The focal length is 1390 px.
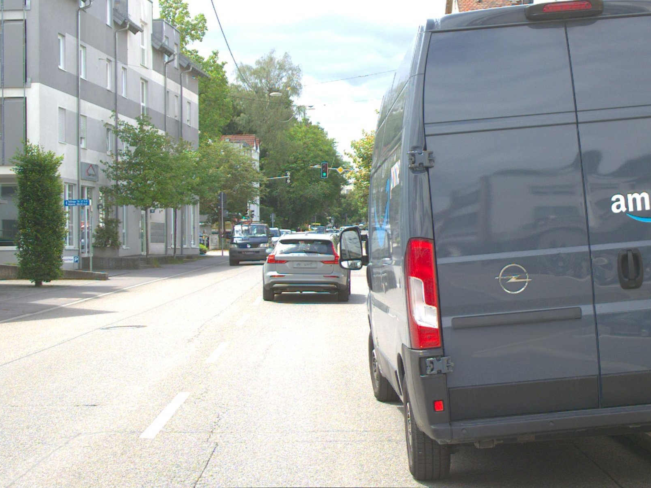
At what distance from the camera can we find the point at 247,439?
1051 cm

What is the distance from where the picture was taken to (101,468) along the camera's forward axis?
9.12 meters

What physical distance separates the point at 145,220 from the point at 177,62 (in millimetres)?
11246

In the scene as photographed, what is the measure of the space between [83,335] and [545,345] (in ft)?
48.9

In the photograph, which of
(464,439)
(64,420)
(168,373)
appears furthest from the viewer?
(168,373)

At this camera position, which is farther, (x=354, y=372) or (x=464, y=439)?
(x=354, y=372)

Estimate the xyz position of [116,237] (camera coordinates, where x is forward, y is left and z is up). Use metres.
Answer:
(56.91, 8.52, 0.25)

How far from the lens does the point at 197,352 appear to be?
1818 centimetres

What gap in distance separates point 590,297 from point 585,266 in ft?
0.67

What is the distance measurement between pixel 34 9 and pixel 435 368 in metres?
46.7

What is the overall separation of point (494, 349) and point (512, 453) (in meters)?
0.68

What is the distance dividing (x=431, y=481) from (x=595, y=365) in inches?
50.2

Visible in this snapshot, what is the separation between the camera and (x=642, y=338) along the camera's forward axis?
24.3ft

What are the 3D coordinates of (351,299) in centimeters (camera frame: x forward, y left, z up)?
(2989, -56, -119)

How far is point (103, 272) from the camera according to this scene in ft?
154

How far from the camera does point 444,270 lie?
24.6ft

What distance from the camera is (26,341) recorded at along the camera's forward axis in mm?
20727

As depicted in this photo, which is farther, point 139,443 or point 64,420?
point 64,420

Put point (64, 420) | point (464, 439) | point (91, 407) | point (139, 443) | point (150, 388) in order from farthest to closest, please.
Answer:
1. point (150, 388)
2. point (91, 407)
3. point (64, 420)
4. point (139, 443)
5. point (464, 439)

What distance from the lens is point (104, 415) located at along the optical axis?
1190cm

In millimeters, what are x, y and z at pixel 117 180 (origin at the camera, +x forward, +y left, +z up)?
(61389, 9151, 2775)

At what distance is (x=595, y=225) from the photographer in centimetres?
746

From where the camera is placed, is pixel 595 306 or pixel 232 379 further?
pixel 232 379
